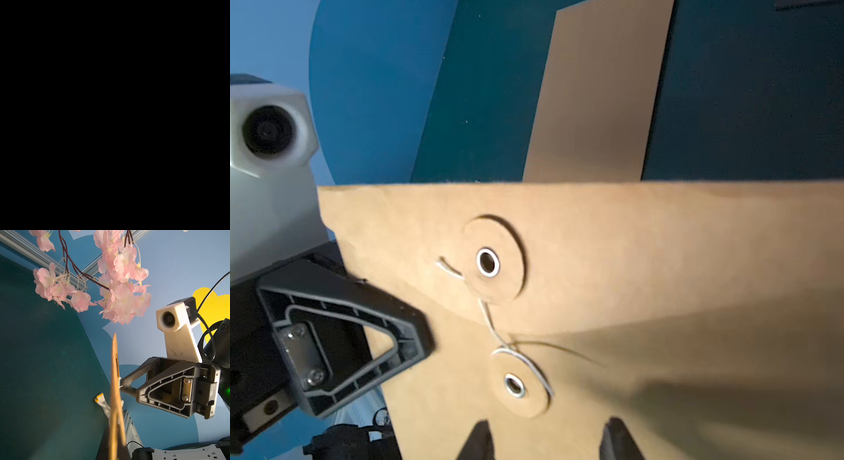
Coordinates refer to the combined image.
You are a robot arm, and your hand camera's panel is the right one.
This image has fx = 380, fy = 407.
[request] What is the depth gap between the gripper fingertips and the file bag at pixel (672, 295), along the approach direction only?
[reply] 0.6 cm
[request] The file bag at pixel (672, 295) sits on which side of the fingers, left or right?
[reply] right
